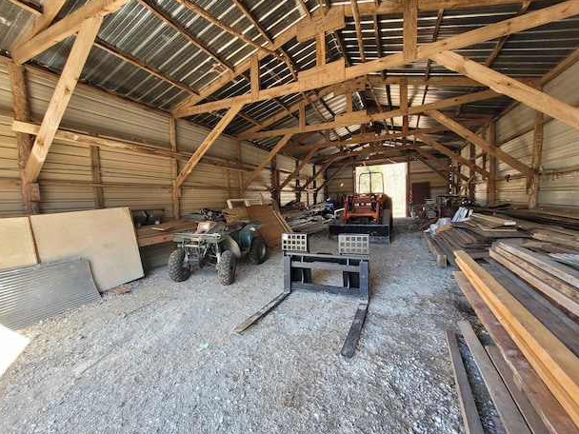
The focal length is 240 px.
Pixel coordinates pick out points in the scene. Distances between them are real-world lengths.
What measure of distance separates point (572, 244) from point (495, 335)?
1.94 meters

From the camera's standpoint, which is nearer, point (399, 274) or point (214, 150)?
point (399, 274)

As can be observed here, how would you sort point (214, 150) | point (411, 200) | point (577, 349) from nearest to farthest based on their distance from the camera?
point (577, 349) < point (214, 150) < point (411, 200)

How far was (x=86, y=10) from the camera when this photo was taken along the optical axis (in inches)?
108

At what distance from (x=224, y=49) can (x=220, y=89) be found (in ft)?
4.17

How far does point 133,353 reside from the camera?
84.9 inches

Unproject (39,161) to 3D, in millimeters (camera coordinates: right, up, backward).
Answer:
(-3655, 814, -3496)

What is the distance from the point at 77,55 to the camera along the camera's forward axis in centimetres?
300

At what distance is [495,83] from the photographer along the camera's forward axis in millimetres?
3180

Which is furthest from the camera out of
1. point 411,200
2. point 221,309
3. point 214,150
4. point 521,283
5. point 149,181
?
point 411,200

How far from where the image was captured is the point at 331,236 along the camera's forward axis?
294 inches

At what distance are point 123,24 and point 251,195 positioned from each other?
6.01 m

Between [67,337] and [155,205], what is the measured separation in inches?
140

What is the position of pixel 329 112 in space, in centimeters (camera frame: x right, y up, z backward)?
(150, 393, -893)

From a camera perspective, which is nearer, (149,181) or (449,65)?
(449,65)

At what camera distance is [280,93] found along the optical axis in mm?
4608

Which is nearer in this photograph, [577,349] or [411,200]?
[577,349]

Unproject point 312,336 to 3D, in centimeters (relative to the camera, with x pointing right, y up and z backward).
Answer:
(23, -117, -231)

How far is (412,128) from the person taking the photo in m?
10.6

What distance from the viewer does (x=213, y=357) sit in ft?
6.75

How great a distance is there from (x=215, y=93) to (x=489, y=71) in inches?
206

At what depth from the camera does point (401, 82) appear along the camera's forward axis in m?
6.04

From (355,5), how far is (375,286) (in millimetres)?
4206
